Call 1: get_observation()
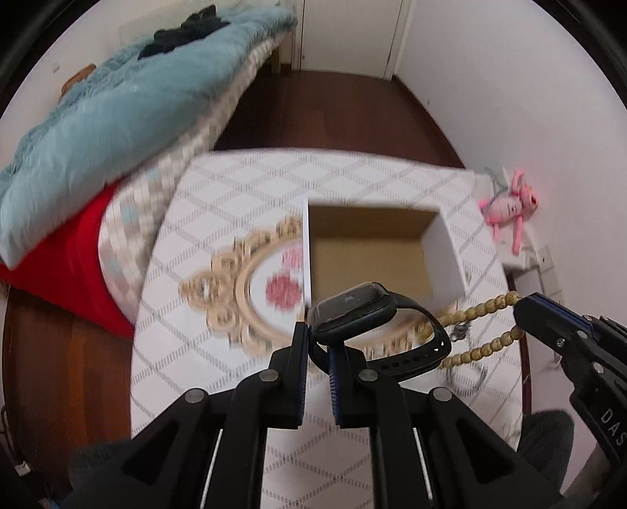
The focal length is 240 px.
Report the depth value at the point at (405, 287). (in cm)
29.5 cm.
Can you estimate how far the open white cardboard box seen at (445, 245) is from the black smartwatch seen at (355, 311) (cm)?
Around 21.3 cm, point to point.
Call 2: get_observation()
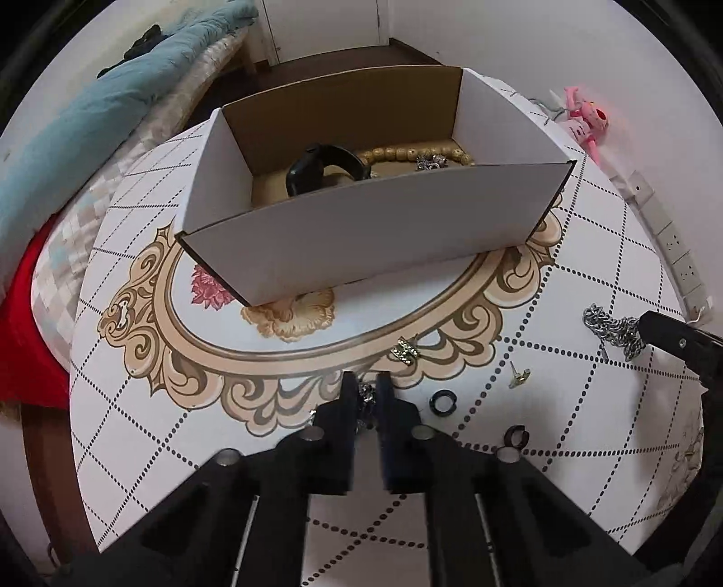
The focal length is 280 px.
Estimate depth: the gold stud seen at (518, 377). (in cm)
12.3 cm or so.
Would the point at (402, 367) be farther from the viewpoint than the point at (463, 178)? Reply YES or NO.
YES
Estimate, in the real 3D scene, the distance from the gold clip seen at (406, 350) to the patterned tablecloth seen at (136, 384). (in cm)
Close to 17.5 cm.
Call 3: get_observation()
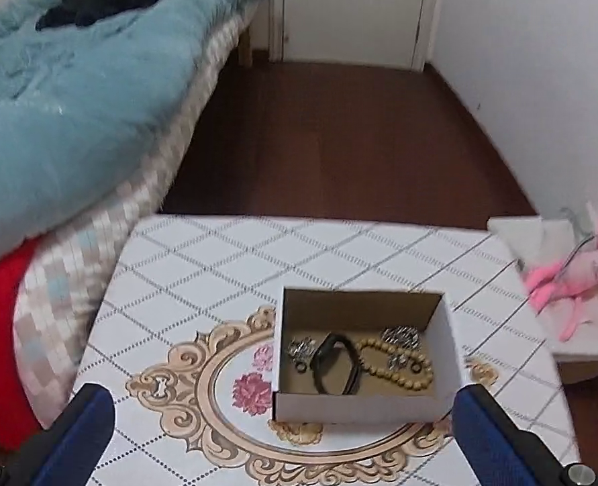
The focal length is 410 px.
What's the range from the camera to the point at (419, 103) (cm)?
Roughly 195.3 cm from the viewpoint.
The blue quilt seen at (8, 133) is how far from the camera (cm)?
The camera is 44.0 cm from the blue quilt seen at (8, 133).
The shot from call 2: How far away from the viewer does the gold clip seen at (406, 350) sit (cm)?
I'd estimate 13.3 cm.
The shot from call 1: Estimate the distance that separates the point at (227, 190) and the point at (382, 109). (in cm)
Around 151.2 cm, point to point.
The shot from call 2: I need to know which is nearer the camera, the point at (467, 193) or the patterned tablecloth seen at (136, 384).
The point at (467, 193) is nearer the lens.
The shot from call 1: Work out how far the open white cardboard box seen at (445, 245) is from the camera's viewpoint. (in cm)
Looks like 26.4 cm.
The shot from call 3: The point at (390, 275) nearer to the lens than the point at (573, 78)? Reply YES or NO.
YES
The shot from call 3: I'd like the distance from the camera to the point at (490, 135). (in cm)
It's about 157.5 cm away.
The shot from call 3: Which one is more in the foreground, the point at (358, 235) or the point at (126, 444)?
Closer: the point at (126, 444)
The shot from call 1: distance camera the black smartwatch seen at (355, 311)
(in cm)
Roughly 11.0 cm from the viewpoint.
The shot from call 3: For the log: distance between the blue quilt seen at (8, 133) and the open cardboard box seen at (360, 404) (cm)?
That's roughly 54.2 cm.
